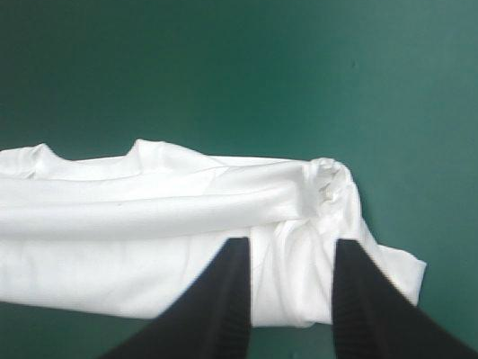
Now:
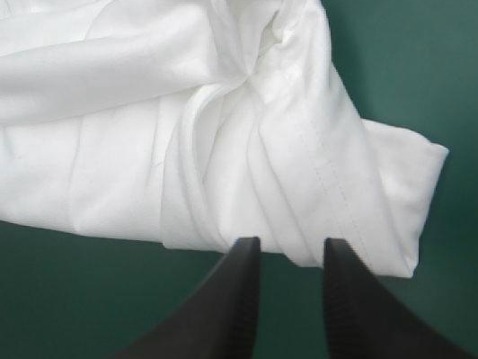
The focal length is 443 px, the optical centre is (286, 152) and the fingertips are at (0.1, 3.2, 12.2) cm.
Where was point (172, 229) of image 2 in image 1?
[264, 310]
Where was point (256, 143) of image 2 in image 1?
[319, 255]
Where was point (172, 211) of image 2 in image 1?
[265, 298]
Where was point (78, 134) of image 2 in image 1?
[188, 249]
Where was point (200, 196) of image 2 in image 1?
[288, 286]
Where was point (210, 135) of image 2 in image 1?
[288, 250]
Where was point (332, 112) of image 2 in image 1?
[363, 240]
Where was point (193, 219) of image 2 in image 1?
[281, 302]
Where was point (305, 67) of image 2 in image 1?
[345, 214]
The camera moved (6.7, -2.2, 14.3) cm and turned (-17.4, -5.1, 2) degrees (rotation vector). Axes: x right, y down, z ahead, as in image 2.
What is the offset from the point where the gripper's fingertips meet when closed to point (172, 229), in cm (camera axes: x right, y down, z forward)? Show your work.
Same point in image 1: (264, 310)
Lens distortion: small
Corrected for the turn = (264, 310) rotated by (17.4, 5.1, -2) degrees = (307, 169)
Disparity in x = 307 - 172 = 135 px
Pixels from centre = 307 - 286 = 21 px
Depth = (focal length * move right - pixels from centre * move ahead) / disparity = (443 * 6.7 - 21 * 14.3) / 135 = (2968.1 - 300.3) / 135 = 2667.8 / 135 = 19.8 cm
Right of the camera = (x - centre x) * depth / focal length = (172 - 286) * 19.8 / 443 = -5.1 cm
Down from the camera = (y - centre y) * depth / focal length = (229 - 152) * 19.8 / 443 = 3.4 cm
Offset = (right, down, depth) - fingertips = (-5.1, 3.4, 19.8) - (0.1, 3.2, 12.2) = (-5.2, 0.2, 7.6) cm
Between the fingers? no
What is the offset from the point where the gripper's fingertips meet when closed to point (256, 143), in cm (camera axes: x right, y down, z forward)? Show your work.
Same point in image 1: (319, 255)
Lens distortion: small
Corrected for the turn = (319, 255) rotated by (17.4, 5.1, -2) degrees = (359, 117)
Disparity in x = 359 - 256 = 103 px
Pixels from centre = 359 - 286 = 73 px
Depth = (focal length * move right - pixels from centre * move ahead) / disparity = (443 * 6.7 - 73 * 14.3) / 103 = (2968.1 - 1043.9) / 103 = 1924.2 / 103 = 18.7 cm
Right of the camera = (x - centre x) * depth / focal length = (256 - 286) * 18.7 / 443 = -1.3 cm
Down from the camera = (y - centre y) * depth / focal length = (143 - 152) * 18.7 / 443 = -0.4 cm
Offset = (right, down, depth) - fingertips = (-1.3, -0.4, 18.7) - (0.1, 3.2, 12.2) = (-1.4, -3.6, 6.5) cm
Between the fingers? no
